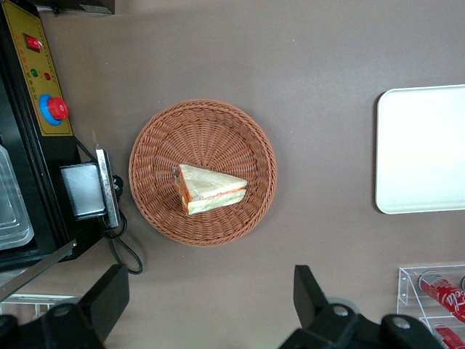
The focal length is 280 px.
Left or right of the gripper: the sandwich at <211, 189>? left
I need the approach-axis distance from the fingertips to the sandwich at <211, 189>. about 0.35 meters
